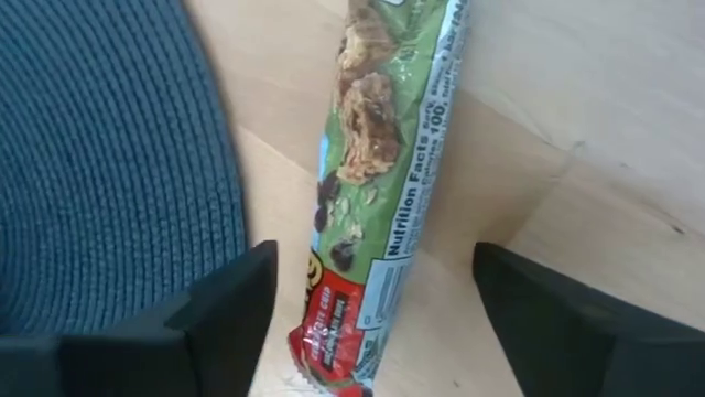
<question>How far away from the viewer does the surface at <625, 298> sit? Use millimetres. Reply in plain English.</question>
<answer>The z-distance from the camera to the surface at <625, 298> is 99 millimetres.</answer>
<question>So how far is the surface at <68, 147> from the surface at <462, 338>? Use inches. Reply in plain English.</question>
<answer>The real-world distance between the surface at <68, 147> and the surface at <462, 338> is approximately 7.2 inches.</answer>
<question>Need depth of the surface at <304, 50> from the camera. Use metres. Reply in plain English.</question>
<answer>Along the camera's viewing axis, the surface at <304, 50> is 0.116 metres out.</answer>
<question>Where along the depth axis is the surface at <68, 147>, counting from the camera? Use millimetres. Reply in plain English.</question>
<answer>From where the picture was taken, the surface at <68, 147> is about 159 millimetres away.</answer>
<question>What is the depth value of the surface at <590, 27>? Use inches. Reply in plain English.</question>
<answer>The distance between the lens and the surface at <590, 27> is 3.5 inches.</answer>
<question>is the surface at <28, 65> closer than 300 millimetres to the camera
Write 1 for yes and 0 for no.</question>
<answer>1</answer>
